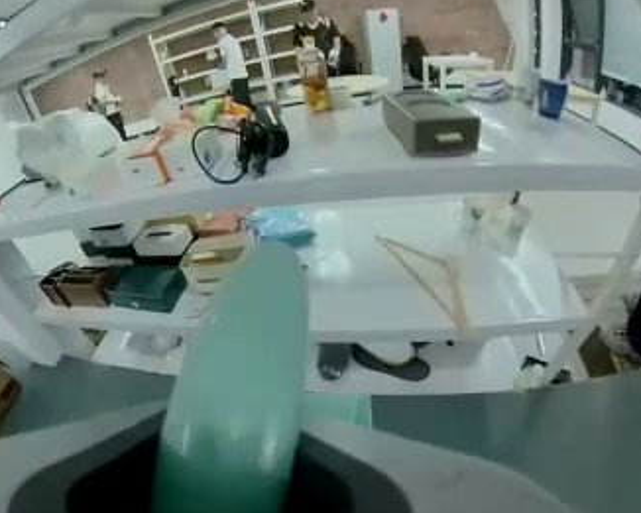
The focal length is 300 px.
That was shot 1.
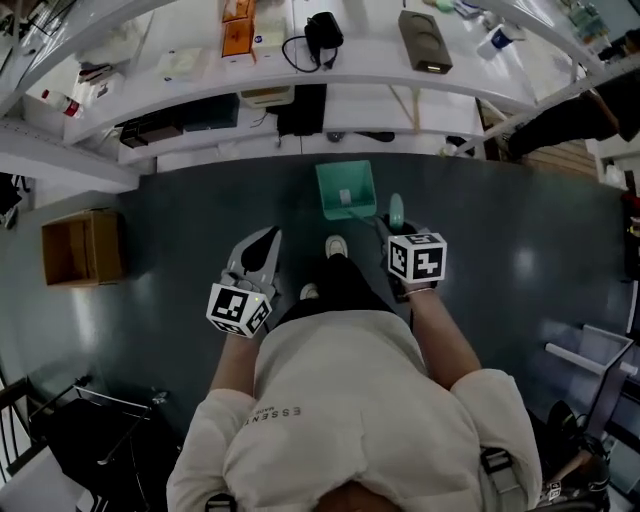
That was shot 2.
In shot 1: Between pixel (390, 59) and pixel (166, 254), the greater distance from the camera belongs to pixel (390, 59).
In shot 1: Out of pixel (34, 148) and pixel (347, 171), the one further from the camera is pixel (34, 148).
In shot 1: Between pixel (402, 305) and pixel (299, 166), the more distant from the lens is pixel (402, 305).
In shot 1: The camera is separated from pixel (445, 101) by 56.7 cm.
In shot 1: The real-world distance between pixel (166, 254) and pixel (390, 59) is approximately 531.6 cm.
